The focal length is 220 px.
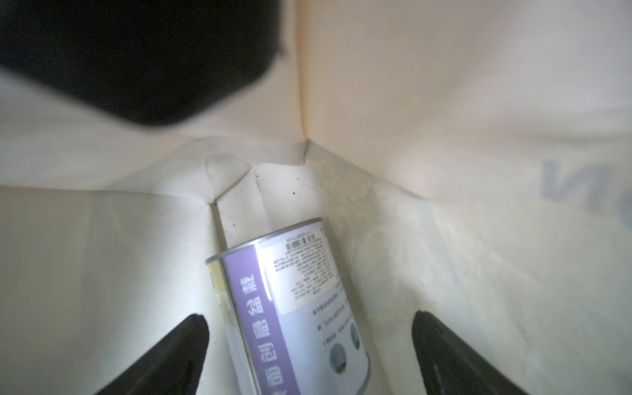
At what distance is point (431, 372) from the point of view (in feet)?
0.271

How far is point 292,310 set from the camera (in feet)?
0.314

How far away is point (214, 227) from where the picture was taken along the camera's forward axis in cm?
16.4

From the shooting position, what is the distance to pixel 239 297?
0.313 feet

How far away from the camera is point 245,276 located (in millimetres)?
96

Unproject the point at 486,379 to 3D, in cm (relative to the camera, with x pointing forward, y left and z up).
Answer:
(5.9, -4.8, -4.6)

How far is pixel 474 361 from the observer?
0.065 metres

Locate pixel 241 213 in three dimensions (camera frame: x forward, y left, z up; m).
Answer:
(0.171, 0.053, -0.012)

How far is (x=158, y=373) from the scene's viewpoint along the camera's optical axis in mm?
66

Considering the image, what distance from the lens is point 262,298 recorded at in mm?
95

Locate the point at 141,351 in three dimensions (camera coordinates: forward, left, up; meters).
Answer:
(0.129, 0.099, -0.084)

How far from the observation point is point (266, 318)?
9.4cm
